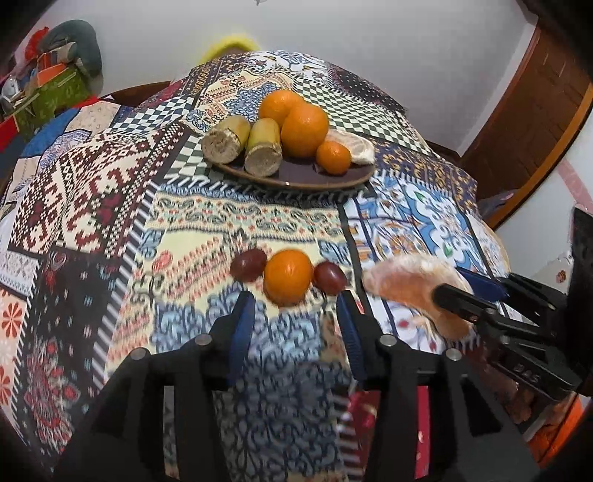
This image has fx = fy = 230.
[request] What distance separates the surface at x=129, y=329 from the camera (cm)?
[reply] around 10.1 centimeters
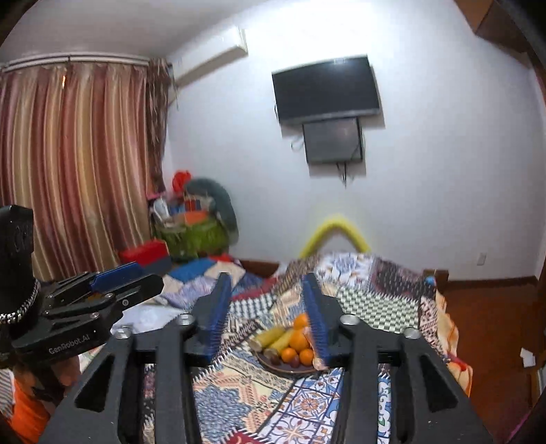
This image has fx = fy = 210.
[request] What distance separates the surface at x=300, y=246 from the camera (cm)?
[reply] around 172.3 centimeters
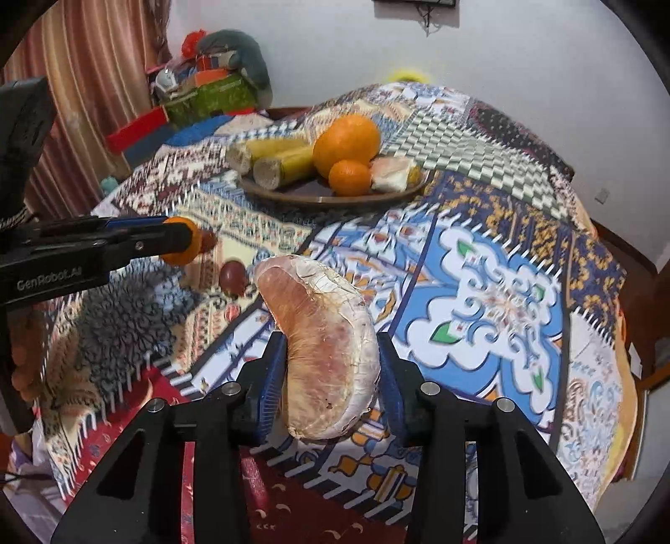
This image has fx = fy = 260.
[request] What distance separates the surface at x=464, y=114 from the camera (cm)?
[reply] around 37.0 centimeters
